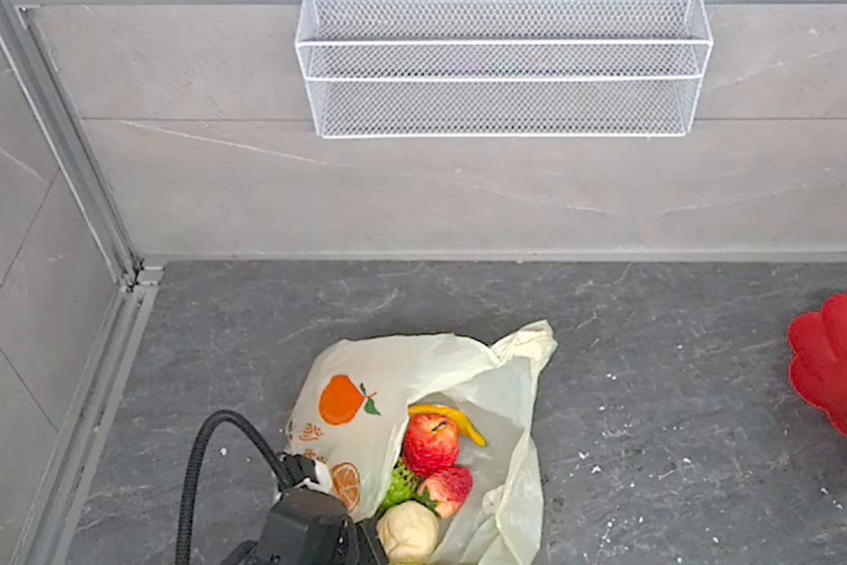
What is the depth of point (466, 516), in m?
0.963
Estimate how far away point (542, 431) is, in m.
1.046
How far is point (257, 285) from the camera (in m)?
1.207
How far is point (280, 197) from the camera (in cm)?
117.5
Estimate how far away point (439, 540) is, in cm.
93.1
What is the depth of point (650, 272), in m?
1.220
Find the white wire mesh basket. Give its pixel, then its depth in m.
(446, 70), 0.954 m
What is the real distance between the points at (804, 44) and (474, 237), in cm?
50.3
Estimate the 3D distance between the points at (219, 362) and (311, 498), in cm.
49.2
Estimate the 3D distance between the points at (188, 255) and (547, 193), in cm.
54.0
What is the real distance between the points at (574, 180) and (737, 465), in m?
0.433
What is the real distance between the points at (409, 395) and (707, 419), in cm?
42.5
